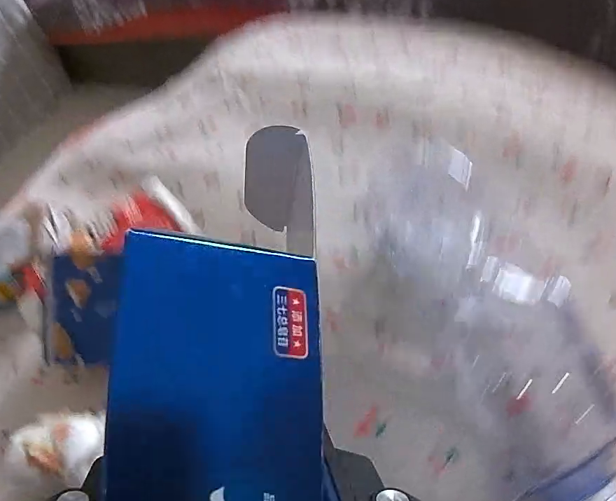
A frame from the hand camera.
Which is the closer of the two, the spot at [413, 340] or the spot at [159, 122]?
spot at [413, 340]

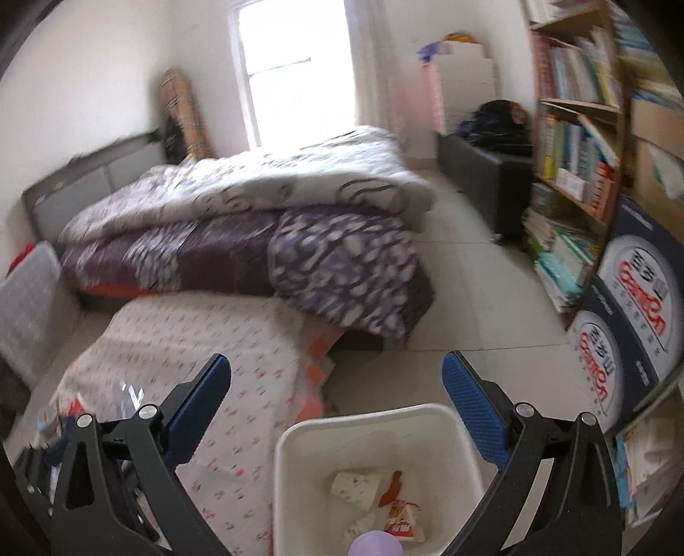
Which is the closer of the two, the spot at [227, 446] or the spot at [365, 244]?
spot at [227, 446]

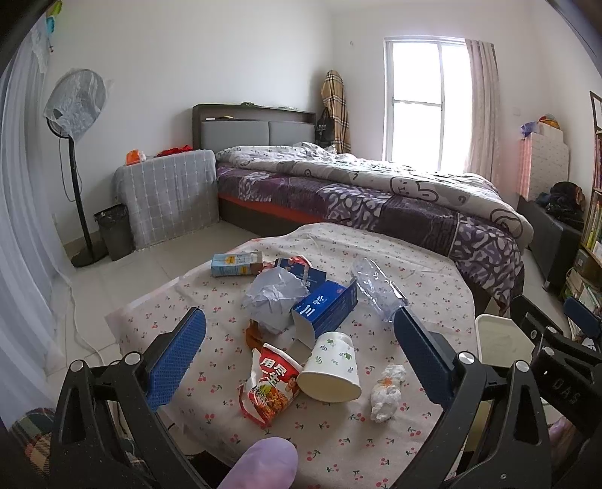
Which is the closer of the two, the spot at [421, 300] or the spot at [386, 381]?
spot at [386, 381]

